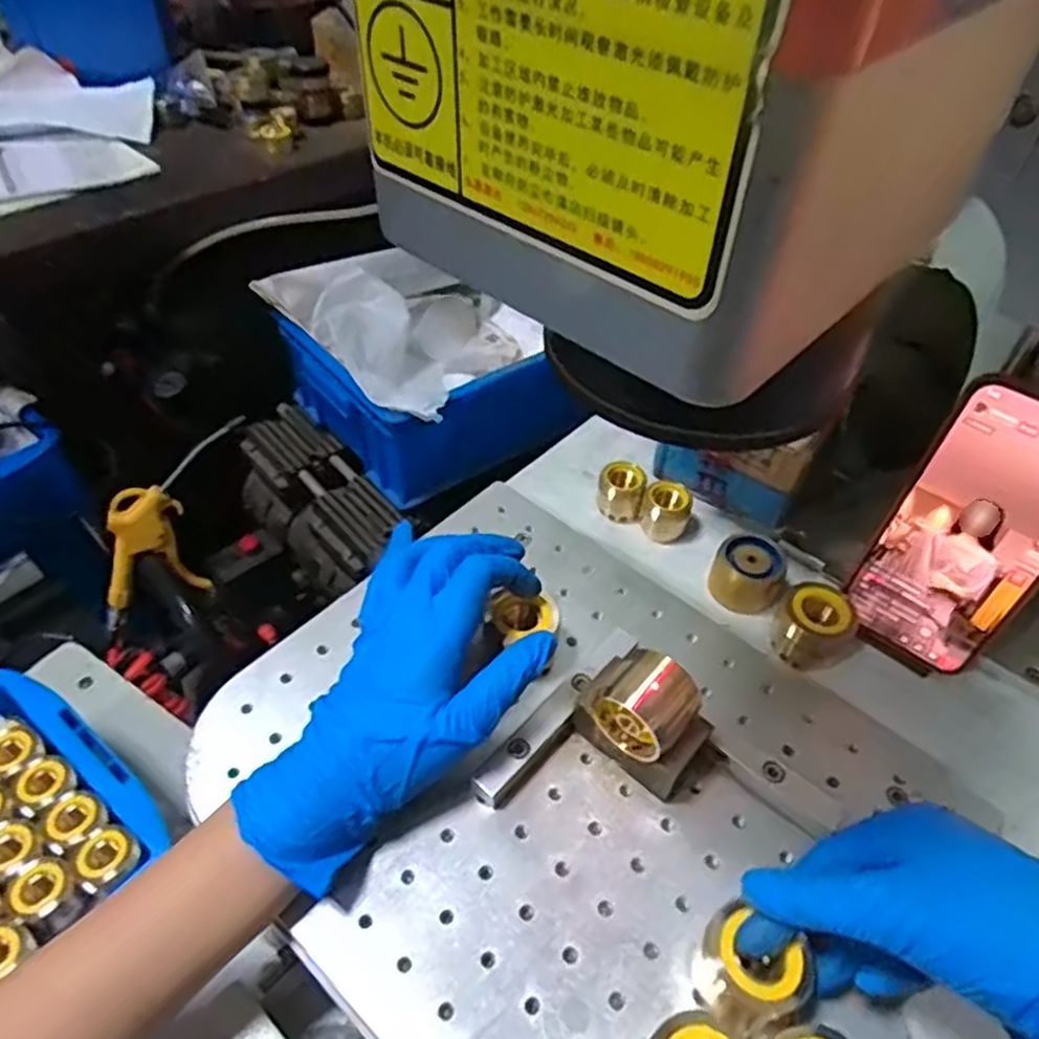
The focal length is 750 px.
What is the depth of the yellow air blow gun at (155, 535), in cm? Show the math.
Opposite edges: (116, 494), (115, 627)
True size ≈ 13.4 cm
Apparent size = √((116 - 115)² + (627 - 494)²) = 133 px
Distance from the camera = focal length · true size / apparent size = 750 · 13.4 / 133 = 75.6 cm
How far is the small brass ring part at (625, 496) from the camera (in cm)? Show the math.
Opposite edges: (621, 460), (621, 524)
True size ≈ 4.2 cm
Apparent size = 524 - 460 = 64 px
Distance from the camera = focal length · true size / apparent size = 750 · 4.2 / 64 = 49.2 cm
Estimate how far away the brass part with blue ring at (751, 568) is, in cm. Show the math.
Opposite edges: (745, 532), (745, 615)
True size ≈ 4.9 cm
Apparent size = 615 - 532 = 83 px
Distance from the camera = focal length · true size / apparent size = 750 · 4.9 / 83 = 44.3 cm
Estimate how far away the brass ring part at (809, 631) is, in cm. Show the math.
Opposite edges: (812, 581), (812, 670)
True size ≈ 5.1 cm
Apparent size = 670 - 581 = 89 px
Distance from the camera = focal length · true size / apparent size = 750 · 5.1 / 89 = 43.0 cm
